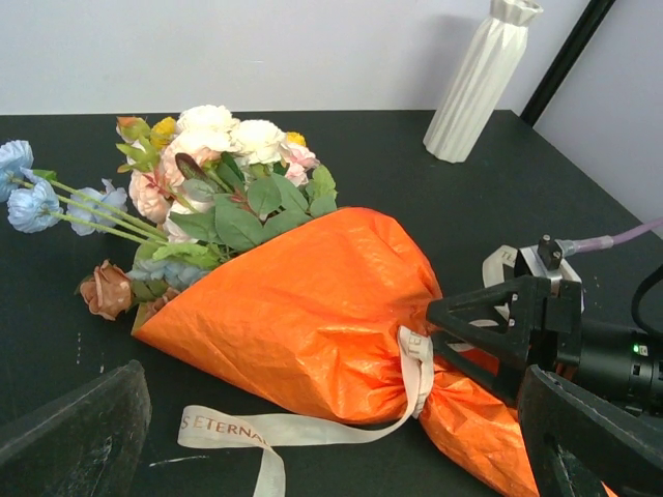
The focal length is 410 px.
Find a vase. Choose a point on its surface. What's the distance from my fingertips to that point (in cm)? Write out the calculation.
Where the fingertips would meet: at (336, 392), depth ≈ 9.6 cm
Vase: at (495, 51), depth ≈ 55.3 cm
Ahead = object depth − fingertip depth = 55.3 − 9.6 = 45.7 cm
Right of the fingertips ≈ 22.1 cm
Down from the fingertips ≈ -30.8 cm
Total distance = √(ahead² + right² + down²) = √(45.7² + 22.1² + (-30.8)²) = 59.4 cm
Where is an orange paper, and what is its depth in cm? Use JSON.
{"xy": [295, 321], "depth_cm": 30.9}
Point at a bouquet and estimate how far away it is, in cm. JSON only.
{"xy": [233, 199], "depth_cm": 36.2}
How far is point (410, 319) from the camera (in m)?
0.35
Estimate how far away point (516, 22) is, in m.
0.53
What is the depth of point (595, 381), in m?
0.26
